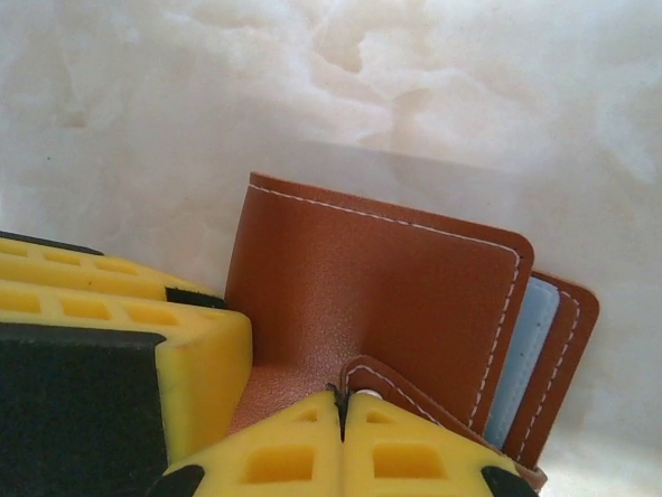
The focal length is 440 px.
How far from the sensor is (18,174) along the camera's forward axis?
145 millimetres

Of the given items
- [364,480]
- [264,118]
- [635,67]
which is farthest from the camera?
[264,118]

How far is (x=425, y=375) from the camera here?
0.349 feet

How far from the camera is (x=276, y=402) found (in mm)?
117

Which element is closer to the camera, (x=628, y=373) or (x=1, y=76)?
(x=628, y=373)

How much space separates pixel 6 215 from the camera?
0.485 ft

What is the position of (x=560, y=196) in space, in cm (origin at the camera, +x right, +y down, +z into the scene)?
(5.1, -1.2, 9.6)

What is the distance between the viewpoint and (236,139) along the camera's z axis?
0.394ft

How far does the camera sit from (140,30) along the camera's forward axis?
5.01 inches

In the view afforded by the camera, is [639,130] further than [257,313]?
No

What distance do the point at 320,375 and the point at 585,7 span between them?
10.5cm

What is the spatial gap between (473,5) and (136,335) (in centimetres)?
9.9

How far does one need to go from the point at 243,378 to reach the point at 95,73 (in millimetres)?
101

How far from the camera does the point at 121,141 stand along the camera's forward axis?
132 mm

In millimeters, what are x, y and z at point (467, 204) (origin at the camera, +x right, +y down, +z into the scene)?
(32, -10, 103)

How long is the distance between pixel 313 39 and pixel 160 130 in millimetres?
51

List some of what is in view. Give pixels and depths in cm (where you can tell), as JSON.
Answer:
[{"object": "blue-grey credit card", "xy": [524, 358], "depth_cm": 9.7}, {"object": "card holder", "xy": [364, 302]}]

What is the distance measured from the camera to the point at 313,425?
7.6cm
